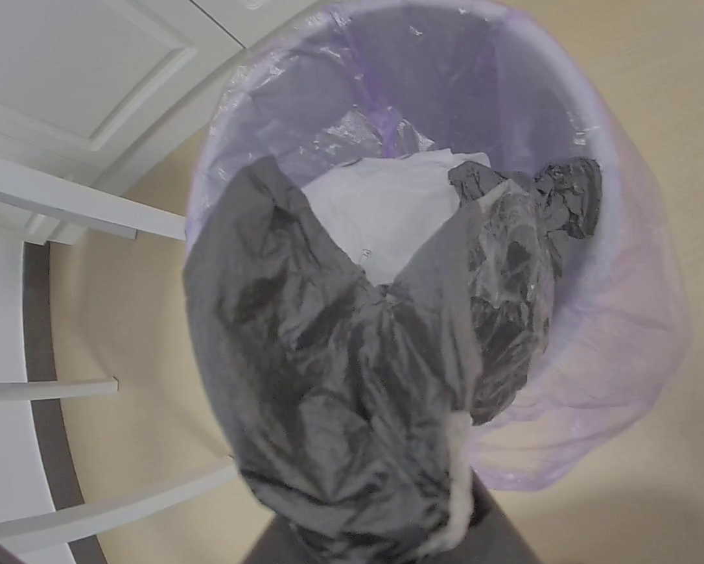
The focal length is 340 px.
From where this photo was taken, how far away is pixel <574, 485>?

About 28.8 cm from the camera.

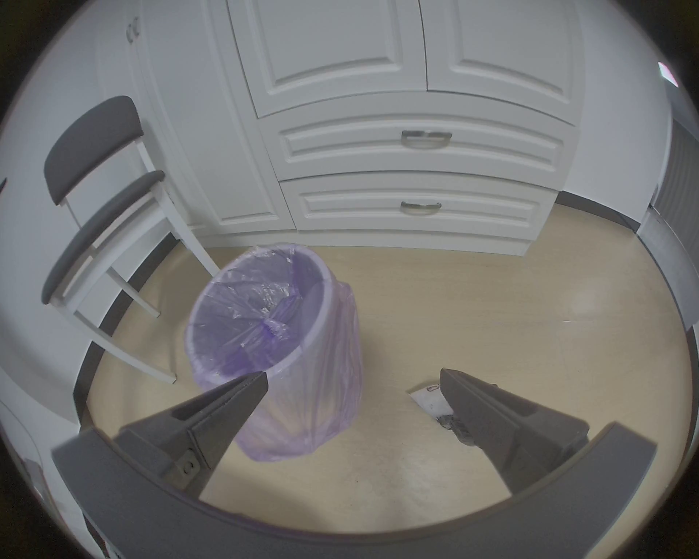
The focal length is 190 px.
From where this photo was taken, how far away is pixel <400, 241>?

About 59.5 cm from the camera.

